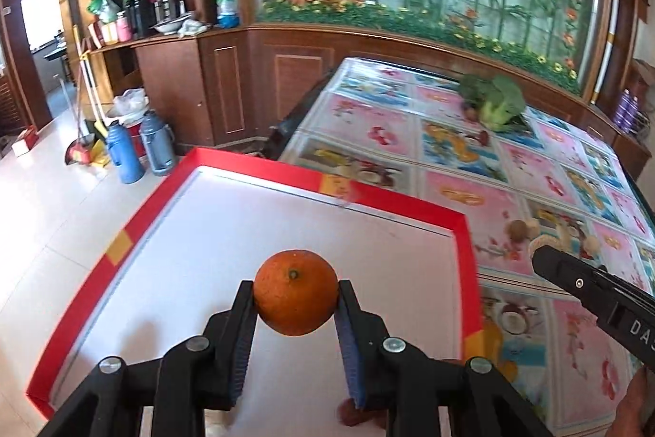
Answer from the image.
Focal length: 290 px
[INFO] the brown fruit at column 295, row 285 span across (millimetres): 31
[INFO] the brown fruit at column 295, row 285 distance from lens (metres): 0.099
